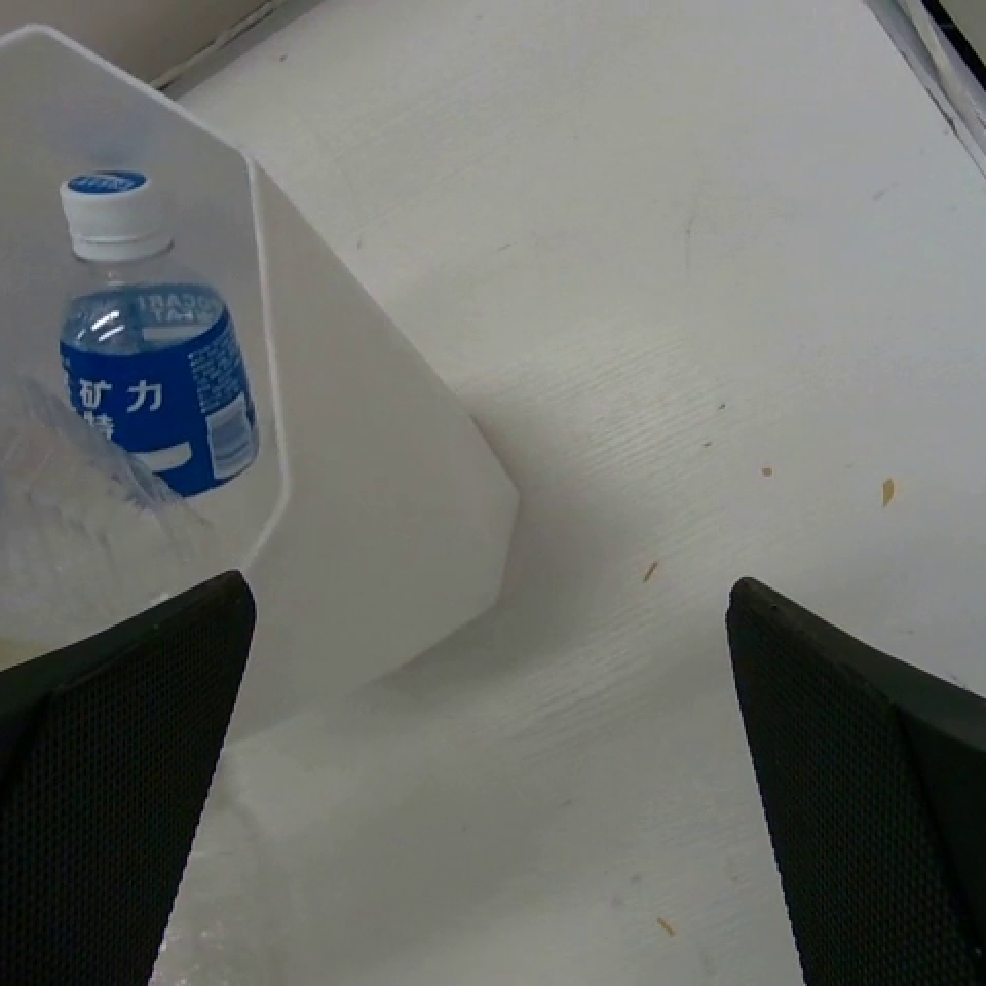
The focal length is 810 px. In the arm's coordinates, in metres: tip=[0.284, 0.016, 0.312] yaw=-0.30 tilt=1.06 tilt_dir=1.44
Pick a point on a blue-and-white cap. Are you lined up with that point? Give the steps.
Blue-and-white cap: pixel (114, 206)
Spot straight below the gripper: (671, 615)
Gap right in the picture ~ -0.147 m
Gap up in the picture ~ 0.125 m
Picture right, in the arm's axes = (cos(yaw), sin(yaw)) = (cos(-0.30), sin(-0.30)) = (0.955, -0.296)
Picture up, in the arm's axes = (-sin(yaw), cos(yaw)) = (0.296, 0.955)
Move = gap right * picture right + gap up * picture up = -0.147 * (0.955, -0.296) + 0.125 * (0.296, 0.955) = (-0.103, 0.163) m
Target = tip + move = (0.284, 0.016) + (-0.103, 0.163) = (0.181, 0.179) m
Length of the move = sqrt((-0.103)**2 + 0.163**2) = 0.193 m
Lined up (within 0.02 m)? 0.193 >= 0.02, so no
